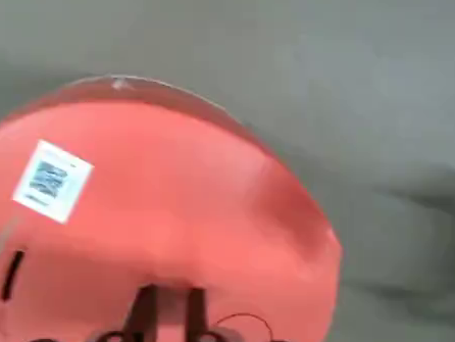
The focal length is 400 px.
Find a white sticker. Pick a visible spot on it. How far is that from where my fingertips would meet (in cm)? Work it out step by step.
Where the fingertips would meet: at (173, 309), depth: about 15.6 cm
White sticker: at (55, 175), depth: about 14.4 cm
Forward = object depth - fingertip depth = 14.4 - 15.6 = -1.2 cm
Right of the fingertips: about -4.3 cm
Down from the fingertips: about -5.3 cm
Distance = sqrt(forward^2 + right^2 + down^2) = sqrt((-1.2)^2 + (-4.3)^2 + (-5.3)^2) = 6.9 cm
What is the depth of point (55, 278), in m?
0.15
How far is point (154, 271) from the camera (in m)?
0.15
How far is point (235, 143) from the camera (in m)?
0.15
